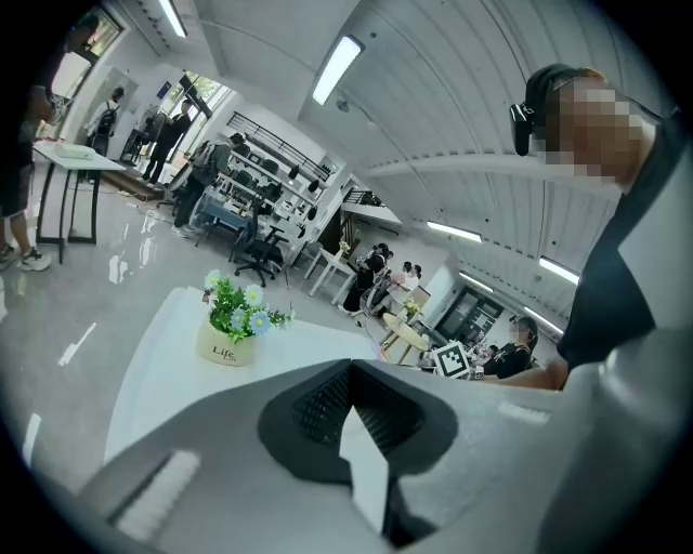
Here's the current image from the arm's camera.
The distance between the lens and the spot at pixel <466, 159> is 1.39 m.
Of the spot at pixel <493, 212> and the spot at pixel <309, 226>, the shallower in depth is the spot at pixel <493, 212>.
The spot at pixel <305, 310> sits 2.27 m from the camera.
